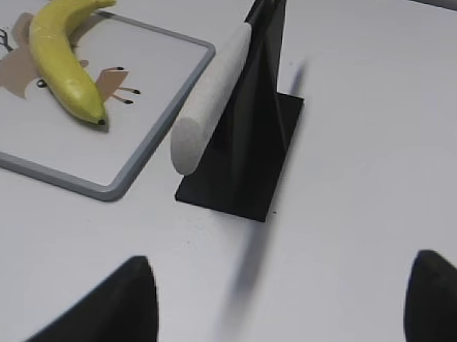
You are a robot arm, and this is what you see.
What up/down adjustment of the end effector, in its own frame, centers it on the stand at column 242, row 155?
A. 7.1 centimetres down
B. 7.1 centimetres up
A.

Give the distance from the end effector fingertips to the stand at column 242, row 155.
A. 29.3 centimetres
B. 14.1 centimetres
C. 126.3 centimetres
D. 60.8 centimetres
A.

